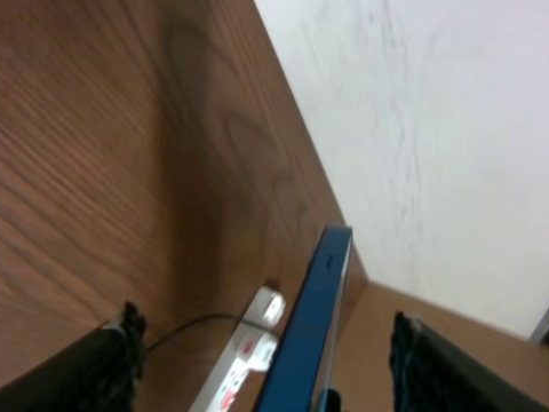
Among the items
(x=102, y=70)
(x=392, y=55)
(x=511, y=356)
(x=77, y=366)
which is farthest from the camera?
(x=511, y=356)

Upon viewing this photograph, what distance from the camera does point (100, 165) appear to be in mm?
305

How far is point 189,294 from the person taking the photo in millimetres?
436

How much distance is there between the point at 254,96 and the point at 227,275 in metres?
0.227

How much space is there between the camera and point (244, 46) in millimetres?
398

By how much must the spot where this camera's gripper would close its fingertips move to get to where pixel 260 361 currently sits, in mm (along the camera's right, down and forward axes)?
(-18, 178, 411)

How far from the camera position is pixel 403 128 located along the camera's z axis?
1.451 ft

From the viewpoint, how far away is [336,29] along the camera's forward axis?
0.371m

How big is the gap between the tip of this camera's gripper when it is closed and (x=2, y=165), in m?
0.247

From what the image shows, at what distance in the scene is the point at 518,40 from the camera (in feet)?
0.955

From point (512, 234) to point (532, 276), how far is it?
0.118 meters

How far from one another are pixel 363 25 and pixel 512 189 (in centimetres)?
25.6

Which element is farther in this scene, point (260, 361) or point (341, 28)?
point (260, 361)

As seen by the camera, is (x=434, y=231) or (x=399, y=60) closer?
(x=399, y=60)

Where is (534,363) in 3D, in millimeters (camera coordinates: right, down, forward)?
(513, 310, 730)

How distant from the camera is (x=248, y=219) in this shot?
1.605 ft

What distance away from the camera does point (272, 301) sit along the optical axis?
545 mm

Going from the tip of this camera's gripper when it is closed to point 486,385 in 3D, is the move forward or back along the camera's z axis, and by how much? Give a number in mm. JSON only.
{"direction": "back", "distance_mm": 30}

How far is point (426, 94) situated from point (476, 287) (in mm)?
462

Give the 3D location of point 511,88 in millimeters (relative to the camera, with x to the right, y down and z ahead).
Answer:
(210, -104, 328)

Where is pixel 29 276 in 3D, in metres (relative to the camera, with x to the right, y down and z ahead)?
(-0.190, 0.054, 0.282)

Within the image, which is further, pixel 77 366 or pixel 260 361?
pixel 260 361

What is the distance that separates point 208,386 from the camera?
50.3 centimetres

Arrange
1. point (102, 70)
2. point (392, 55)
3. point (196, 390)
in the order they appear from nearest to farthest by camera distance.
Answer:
point (102, 70), point (392, 55), point (196, 390)

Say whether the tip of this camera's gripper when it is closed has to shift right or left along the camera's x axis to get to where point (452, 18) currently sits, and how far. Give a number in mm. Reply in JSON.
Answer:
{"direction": "right", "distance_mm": 148}

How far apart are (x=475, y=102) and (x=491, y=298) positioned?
0.483m

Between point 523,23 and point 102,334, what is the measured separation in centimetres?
34.3
